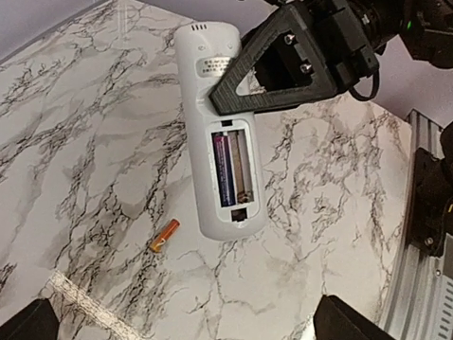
> If you rotated this photo by 180 degrees, would the orange battery located at (169,230) be the higher of the two, compared with the white remote control?
yes
> If both were identical tools, which would look smaller to this wrist camera, the white remote control or the orange battery located at (169,230)?
the orange battery
> If a level laser beam moves downward across the image from its top, which of the orange battery located at (169,230) or the white remote control does it cross first?
the white remote control
